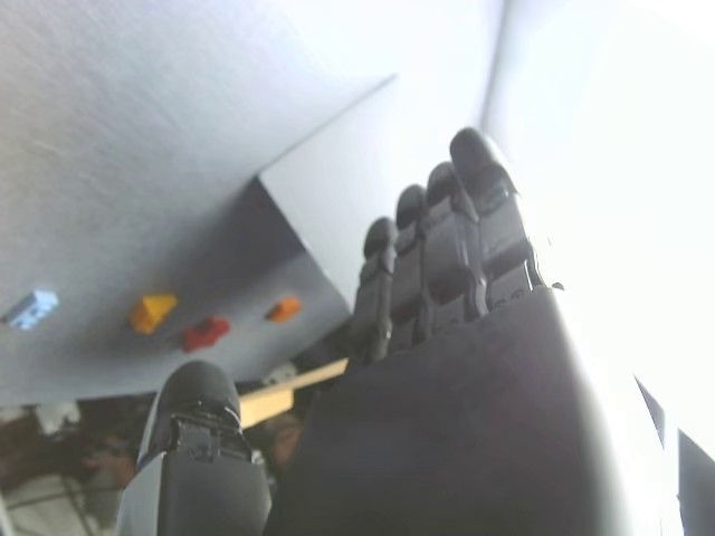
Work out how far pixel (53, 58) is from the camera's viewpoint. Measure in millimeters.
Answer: 158
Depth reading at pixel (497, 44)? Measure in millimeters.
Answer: 348
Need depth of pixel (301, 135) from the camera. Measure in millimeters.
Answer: 291
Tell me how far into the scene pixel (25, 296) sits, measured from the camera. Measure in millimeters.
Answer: 261
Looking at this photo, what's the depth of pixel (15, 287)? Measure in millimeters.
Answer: 248
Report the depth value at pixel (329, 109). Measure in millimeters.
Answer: 286
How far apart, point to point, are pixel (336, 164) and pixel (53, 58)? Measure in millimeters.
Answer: 170
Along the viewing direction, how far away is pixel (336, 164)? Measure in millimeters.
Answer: 287
